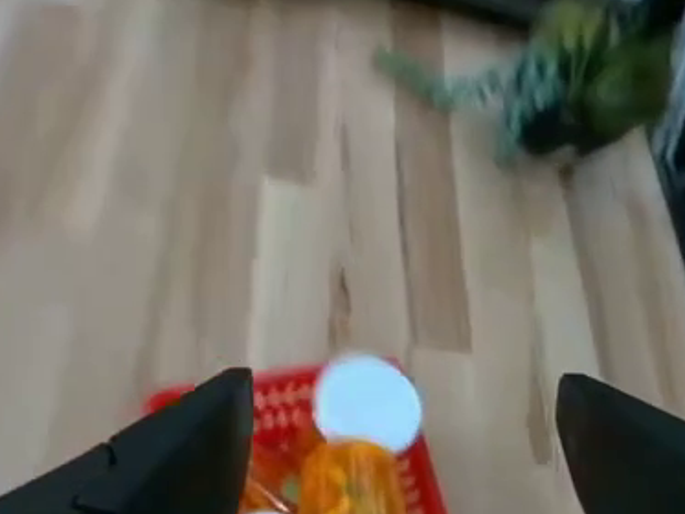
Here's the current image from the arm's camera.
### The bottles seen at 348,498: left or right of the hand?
Left

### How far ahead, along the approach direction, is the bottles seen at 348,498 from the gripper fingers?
6.7 centimeters

